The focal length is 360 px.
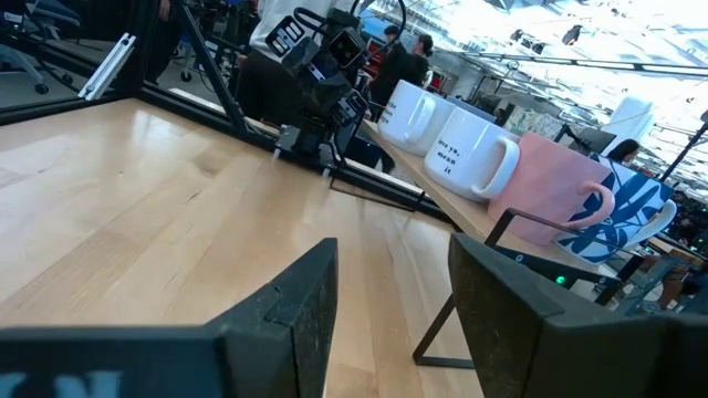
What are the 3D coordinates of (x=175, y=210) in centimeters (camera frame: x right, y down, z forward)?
(-20.5, 1.4, 41.3)

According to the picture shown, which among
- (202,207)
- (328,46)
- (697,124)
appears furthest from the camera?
(697,124)

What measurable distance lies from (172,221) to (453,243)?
367mm

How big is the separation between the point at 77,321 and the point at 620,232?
0.496 meters

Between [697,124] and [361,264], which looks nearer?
[361,264]

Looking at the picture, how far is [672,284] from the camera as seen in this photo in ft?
8.775

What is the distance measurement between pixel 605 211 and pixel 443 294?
23.9cm

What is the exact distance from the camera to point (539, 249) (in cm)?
35.2

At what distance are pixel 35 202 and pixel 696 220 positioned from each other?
3.861 metres

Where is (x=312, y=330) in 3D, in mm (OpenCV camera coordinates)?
(-8, 26, 71)

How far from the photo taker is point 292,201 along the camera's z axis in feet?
1.864

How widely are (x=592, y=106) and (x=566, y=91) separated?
0.335 meters

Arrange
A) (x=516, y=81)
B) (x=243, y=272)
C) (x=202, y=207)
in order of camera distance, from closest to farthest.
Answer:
(x=243, y=272)
(x=202, y=207)
(x=516, y=81)

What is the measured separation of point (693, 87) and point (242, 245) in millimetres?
4463

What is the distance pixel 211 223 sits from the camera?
41.9 centimetres

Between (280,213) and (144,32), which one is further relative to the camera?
(144,32)

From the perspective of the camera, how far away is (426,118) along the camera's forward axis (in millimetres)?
504

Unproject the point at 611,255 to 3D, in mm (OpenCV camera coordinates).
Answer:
(283, 63, 388)

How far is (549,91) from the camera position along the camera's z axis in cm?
413.8

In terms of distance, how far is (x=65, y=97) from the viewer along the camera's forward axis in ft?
1.847

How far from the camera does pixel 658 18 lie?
3.528 metres

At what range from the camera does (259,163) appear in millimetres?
652

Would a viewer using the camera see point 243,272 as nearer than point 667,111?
Yes
